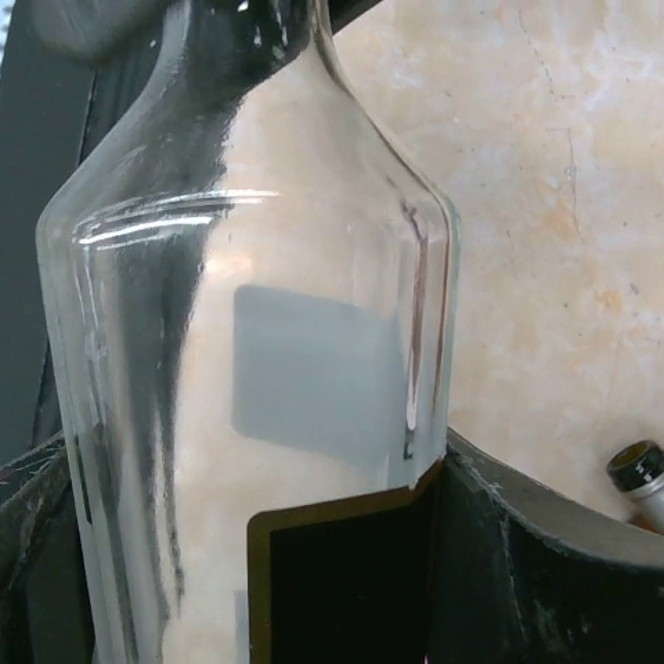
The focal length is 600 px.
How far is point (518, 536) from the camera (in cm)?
8.0
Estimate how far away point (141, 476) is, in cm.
9.3
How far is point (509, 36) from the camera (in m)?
0.319
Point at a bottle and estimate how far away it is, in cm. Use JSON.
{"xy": [245, 231], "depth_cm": 7.8}
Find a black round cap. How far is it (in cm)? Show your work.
Location: (641, 462)
Endpoints: (613, 481), (661, 448)
Span in the image = √((661 - 613)² + (481 - 448)²) = 58 px
True span ≈ 2.6 cm
Distance = focal length × true span / span in the image = 600 × 2.6 / 58 = 26.9 cm
